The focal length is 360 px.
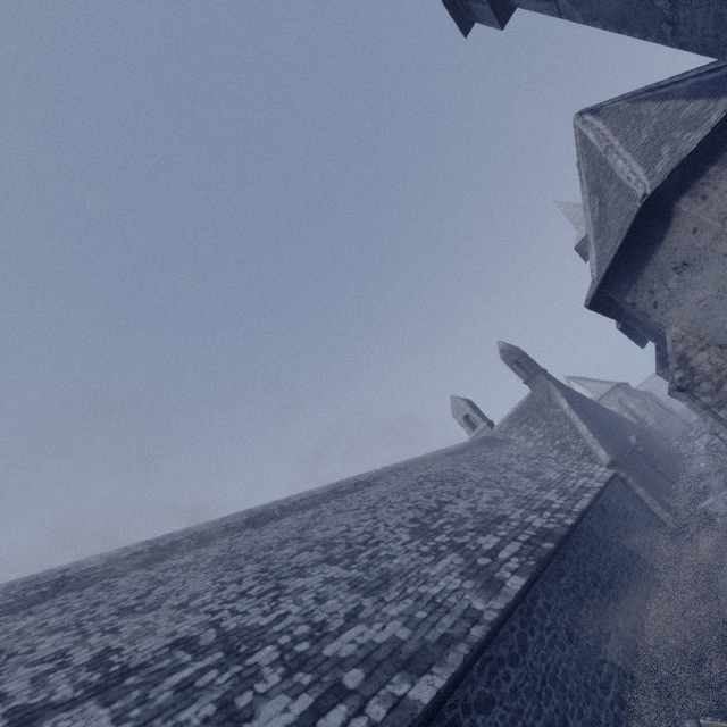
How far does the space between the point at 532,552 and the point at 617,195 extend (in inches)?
374

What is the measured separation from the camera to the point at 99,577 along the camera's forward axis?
8.93 meters

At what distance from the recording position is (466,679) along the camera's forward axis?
18.3ft

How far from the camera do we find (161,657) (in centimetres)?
595

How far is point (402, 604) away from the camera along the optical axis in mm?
7082

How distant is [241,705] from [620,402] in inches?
1857

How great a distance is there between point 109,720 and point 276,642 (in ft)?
7.62

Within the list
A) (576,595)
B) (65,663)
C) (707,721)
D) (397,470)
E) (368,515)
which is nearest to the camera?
(707,721)

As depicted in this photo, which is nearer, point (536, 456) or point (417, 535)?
point (417, 535)

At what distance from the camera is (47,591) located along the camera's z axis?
835cm

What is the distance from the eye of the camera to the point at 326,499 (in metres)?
14.5

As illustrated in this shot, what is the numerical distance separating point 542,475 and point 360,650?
12.8m

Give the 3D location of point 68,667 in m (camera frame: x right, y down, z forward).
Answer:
(-4.72, 4.87, 5.82)

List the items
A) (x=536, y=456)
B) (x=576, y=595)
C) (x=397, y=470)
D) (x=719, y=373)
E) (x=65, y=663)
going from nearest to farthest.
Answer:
(x=65, y=663) < (x=576, y=595) < (x=719, y=373) < (x=397, y=470) < (x=536, y=456)

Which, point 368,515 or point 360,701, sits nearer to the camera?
point 360,701

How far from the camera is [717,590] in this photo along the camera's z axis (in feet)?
27.6

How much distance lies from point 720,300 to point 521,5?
30.0 ft

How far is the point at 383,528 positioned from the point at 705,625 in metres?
7.33

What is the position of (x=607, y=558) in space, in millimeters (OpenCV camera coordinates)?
(7091, 5669, 10578)

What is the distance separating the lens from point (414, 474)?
17.5 metres

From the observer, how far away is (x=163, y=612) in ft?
23.8

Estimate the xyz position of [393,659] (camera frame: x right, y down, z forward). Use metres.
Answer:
(0.47, 4.60, 5.65)

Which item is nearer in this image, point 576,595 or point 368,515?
point 576,595
